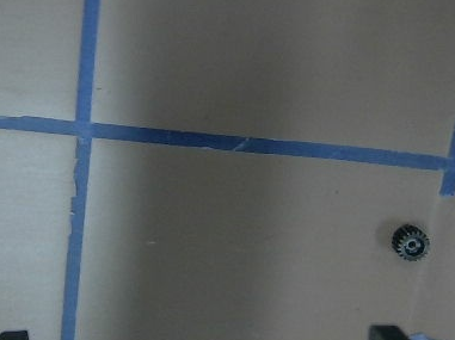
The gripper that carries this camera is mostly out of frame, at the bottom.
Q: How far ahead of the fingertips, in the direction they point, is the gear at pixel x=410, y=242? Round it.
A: roughly 21 cm
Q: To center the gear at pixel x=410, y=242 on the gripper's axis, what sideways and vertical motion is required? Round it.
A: 16 cm right, then 3 cm down
